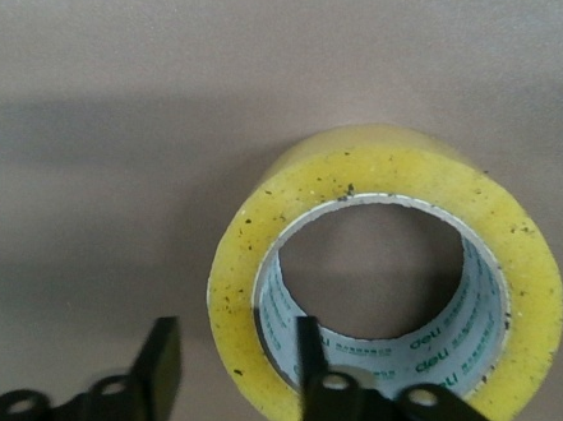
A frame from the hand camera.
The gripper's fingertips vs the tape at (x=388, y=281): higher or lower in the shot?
The gripper's fingertips are lower in the shot.
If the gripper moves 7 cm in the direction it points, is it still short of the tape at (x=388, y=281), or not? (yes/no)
no
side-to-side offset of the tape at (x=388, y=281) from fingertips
From here, 6.0 cm to the right.
